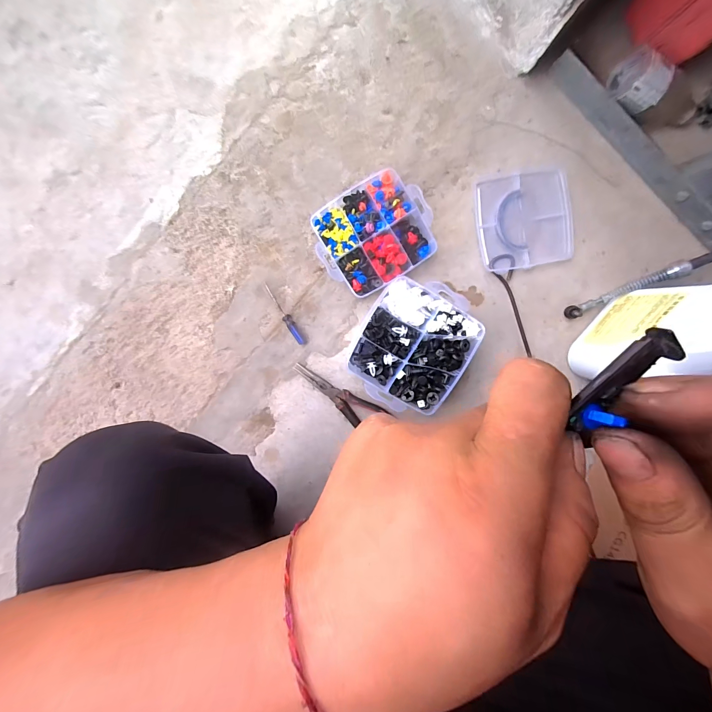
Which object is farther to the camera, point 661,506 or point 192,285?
point 192,285

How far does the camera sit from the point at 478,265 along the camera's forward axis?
548 millimetres

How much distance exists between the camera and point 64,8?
21.98 inches

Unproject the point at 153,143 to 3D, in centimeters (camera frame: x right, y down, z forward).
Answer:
(-32.6, -34.2, 52.6)

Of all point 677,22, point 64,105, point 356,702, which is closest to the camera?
point 356,702

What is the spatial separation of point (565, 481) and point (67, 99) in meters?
0.846

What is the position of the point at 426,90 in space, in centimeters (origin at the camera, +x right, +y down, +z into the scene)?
(11.1, -41.7, 51.2)

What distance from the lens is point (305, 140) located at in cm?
51.7

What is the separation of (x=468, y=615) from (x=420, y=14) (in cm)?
72.3

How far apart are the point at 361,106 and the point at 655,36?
429 mm

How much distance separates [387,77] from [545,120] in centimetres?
26.6

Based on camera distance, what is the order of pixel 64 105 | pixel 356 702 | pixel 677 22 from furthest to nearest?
pixel 64 105
pixel 677 22
pixel 356 702

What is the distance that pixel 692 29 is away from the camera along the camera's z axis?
447 mm

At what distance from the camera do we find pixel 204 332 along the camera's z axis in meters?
0.550

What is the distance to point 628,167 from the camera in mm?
547

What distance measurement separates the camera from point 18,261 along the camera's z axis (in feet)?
1.844

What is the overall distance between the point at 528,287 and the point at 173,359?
61.7 cm

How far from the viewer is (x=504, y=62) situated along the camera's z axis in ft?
1.660

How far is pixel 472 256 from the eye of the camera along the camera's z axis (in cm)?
54.7

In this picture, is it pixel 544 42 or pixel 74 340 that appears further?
pixel 74 340

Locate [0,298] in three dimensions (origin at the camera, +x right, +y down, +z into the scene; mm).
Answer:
(-603, -97, 554)

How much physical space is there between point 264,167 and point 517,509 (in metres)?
0.582

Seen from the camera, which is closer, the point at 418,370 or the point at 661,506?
the point at 661,506
